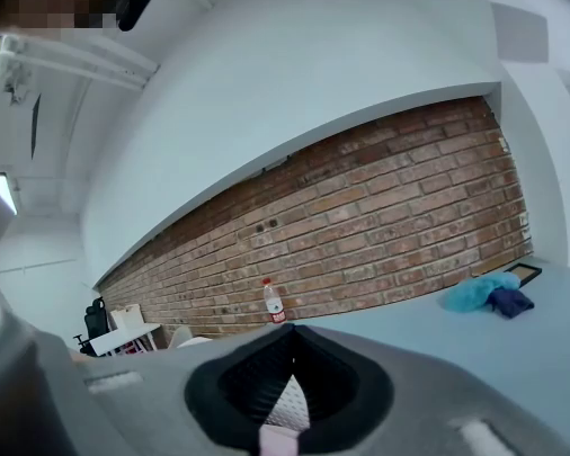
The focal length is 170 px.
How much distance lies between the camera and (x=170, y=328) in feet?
3.728

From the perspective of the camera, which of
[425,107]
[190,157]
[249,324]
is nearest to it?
[425,107]

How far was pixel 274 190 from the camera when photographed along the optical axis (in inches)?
28.59

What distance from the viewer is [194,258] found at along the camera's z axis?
942mm

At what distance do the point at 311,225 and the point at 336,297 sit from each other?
0.310 meters

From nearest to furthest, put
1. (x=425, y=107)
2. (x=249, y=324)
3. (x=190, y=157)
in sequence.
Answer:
1. (x=425, y=107)
2. (x=190, y=157)
3. (x=249, y=324)

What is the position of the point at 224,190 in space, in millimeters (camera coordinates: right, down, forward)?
(-303, -189, 830)

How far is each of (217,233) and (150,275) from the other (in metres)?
0.927

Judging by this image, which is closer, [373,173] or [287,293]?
[373,173]

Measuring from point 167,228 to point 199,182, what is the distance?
577 millimetres

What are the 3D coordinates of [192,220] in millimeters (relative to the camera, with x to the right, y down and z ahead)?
(-543, -51, 933)

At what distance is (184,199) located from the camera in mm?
757

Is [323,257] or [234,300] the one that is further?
[234,300]

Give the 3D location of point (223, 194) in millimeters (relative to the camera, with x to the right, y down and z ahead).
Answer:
(-309, -172, 831)

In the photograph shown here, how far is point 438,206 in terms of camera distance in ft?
1.586

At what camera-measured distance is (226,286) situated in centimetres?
85.0

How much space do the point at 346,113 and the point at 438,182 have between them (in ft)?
1.342

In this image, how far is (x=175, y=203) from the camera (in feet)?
2.584

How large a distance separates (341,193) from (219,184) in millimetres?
501

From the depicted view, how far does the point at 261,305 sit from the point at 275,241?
1.075ft

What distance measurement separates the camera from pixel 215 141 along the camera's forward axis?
670 millimetres

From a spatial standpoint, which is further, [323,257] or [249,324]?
[249,324]

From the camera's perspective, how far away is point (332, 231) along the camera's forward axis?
63.7 centimetres
